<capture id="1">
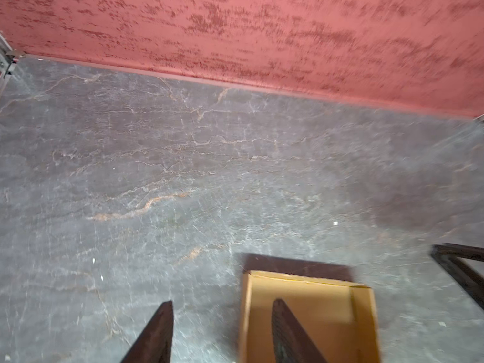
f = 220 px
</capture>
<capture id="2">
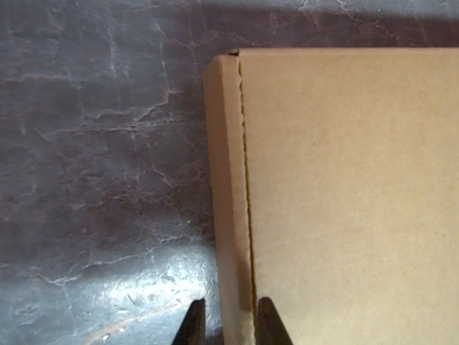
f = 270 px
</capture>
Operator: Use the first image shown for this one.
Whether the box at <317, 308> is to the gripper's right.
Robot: yes
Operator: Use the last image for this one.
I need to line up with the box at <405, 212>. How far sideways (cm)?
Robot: right by 7.9 centimeters
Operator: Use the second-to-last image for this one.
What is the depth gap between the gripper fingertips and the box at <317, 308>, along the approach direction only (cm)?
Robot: ~17.7 centimeters
